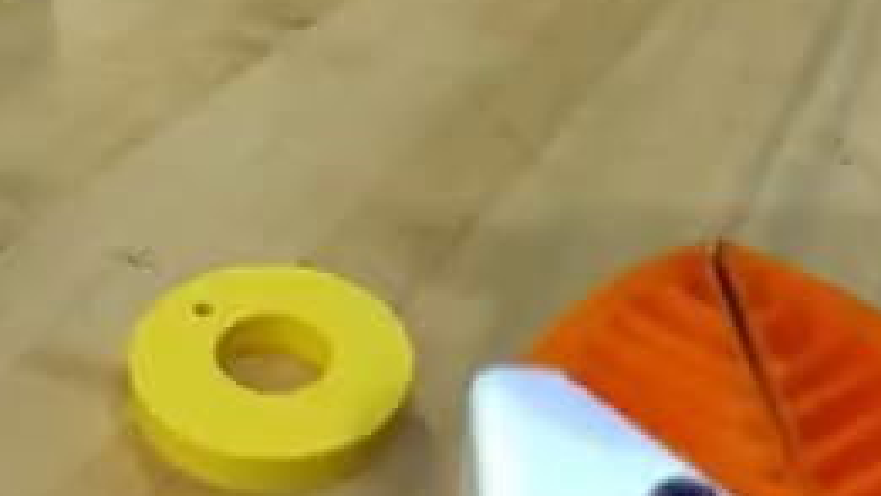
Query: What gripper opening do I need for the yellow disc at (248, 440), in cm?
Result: 8.6cm
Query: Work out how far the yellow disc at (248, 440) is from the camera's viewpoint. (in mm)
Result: 358mm
